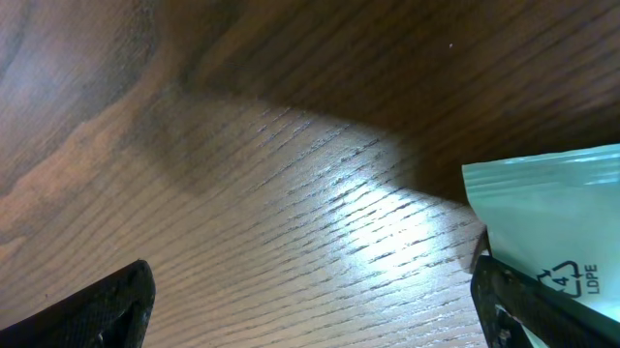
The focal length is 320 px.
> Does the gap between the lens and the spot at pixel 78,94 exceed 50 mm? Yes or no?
Yes
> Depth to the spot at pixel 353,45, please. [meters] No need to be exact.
0.08 m
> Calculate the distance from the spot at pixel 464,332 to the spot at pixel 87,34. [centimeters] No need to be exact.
16 cm
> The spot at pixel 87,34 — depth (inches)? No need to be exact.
4 in
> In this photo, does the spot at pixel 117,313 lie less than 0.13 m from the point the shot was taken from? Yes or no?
Yes
